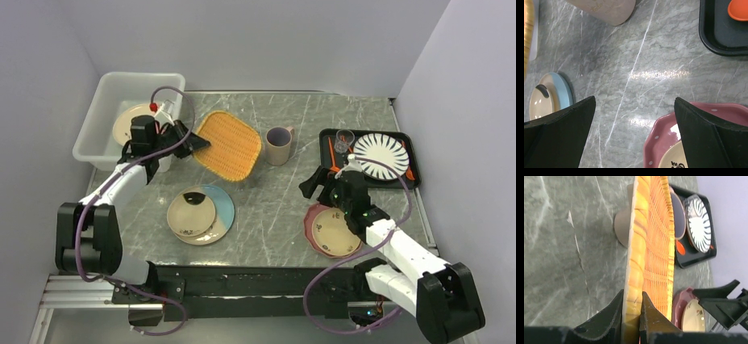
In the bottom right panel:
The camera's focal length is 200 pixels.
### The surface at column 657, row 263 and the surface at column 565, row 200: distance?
19.8 centimeters

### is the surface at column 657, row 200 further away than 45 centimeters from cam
no

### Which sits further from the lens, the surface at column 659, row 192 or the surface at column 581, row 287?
the surface at column 581, row 287

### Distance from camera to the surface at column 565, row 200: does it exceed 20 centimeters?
yes

